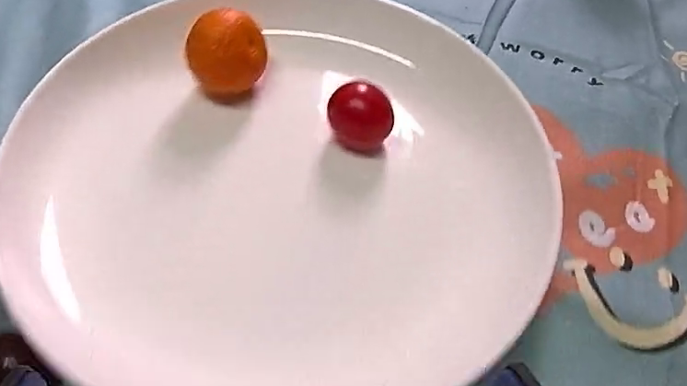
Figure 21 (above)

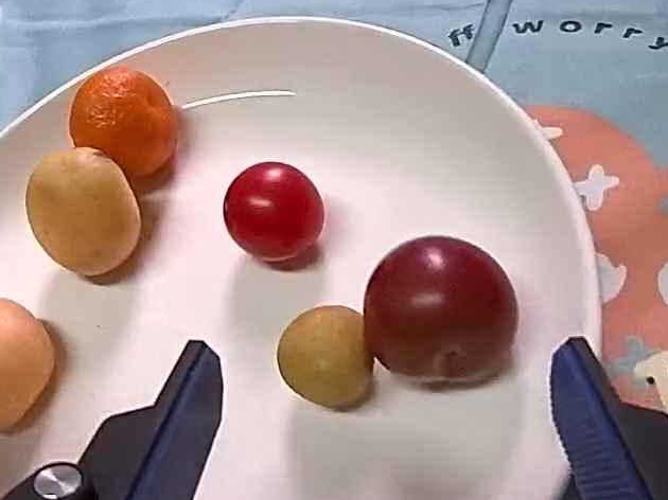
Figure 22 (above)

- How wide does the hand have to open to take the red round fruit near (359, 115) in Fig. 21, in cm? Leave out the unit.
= 3.3
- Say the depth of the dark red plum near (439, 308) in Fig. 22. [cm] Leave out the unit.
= 15.8
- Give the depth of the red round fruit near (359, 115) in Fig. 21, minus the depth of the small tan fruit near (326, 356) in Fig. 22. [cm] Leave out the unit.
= 9.3
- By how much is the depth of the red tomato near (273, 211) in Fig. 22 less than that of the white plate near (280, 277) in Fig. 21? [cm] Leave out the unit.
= 3.6
